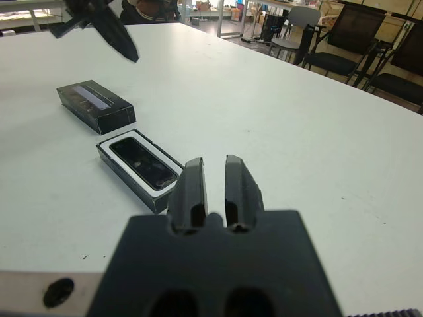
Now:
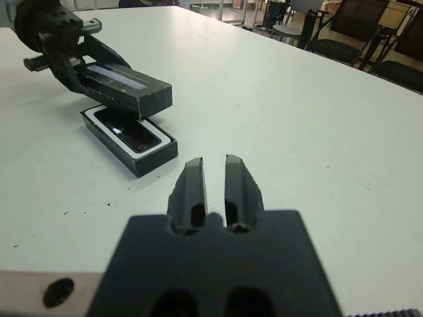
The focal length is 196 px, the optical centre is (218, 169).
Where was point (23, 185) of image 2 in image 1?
[39, 224]
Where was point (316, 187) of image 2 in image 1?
[331, 222]
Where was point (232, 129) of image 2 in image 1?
[245, 157]
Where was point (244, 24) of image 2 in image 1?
[242, 37]
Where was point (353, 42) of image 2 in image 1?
[350, 55]
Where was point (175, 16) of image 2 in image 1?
[177, 33]
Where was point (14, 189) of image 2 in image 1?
[30, 229]
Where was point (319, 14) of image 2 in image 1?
[316, 28]
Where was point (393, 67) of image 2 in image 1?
[389, 79]
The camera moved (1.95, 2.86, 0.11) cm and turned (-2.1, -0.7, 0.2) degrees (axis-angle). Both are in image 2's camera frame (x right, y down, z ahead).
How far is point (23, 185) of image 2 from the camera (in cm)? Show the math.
Same point in image 1: (39, 224)
Lens distortion: small
Without the rotation = (39, 224) rotated by (2.1, 0.7, -0.2) degrees = (45, 216)
Shift in y = 216 − 185 = 31 px
Pixels from centre = 216 − 169 = 47 px
Depth = (focal length × move down − pixels from centre × move ahead) ÷ shift = (196 × 2.86 − 47 × 0.11) ÷ 31 = (560.56 − 5.17) ÷ 31 = 555.39 ÷ 31 = 17.9 cm
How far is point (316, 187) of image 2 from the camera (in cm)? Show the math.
Same point in image 1: (331, 222)
Lens distortion: small
Without the rotation = (331, 222) rotated by (2.1, 0.7, -0.2) degrees = (333, 214)
Shift in y = 214 − 187 = 27 px
Pixels from centre = 214 − 169 = 45 px
Depth = (focal length × move down − pixels from centre × move ahead) ÷ shift = (196 × 2.86 − 45 × 0.11) ÷ 27 = (560.56 − 4.95) ÷ 27 = 555.61 ÷ 27 = 20.6 cm
